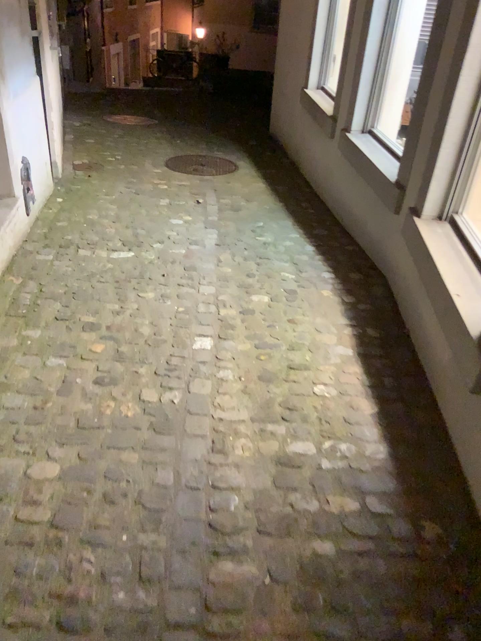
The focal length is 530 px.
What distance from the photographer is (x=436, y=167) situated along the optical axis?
229 centimetres

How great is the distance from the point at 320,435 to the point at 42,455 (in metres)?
0.90

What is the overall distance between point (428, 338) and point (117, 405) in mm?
1233

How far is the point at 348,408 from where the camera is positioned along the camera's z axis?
1.94 metres

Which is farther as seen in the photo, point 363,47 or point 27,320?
point 363,47

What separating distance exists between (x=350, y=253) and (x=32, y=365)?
6.69 feet

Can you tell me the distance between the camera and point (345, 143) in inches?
144

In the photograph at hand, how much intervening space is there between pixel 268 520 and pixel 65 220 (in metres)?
2.63

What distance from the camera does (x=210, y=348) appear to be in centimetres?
226

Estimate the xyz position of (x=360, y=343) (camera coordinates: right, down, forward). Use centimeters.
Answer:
(53, 13, 234)

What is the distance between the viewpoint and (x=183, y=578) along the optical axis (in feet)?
4.34

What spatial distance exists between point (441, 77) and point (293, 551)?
74.5 inches

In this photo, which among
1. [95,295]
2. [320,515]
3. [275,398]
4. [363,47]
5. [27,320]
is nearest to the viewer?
[320,515]

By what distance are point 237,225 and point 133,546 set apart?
2564 mm

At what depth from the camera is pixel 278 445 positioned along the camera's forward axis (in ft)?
5.76

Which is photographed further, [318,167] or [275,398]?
[318,167]

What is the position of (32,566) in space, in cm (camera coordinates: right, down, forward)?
(-52, 63, 132)

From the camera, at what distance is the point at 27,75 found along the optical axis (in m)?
3.14

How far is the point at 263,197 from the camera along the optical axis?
4258mm

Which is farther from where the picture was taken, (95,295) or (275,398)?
(95,295)

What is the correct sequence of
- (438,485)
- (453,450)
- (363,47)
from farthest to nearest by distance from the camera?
(363,47) > (453,450) > (438,485)

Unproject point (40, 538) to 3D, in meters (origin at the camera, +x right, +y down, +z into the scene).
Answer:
(-0.52, 0.59, 1.39)

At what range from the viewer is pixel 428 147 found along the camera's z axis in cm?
234
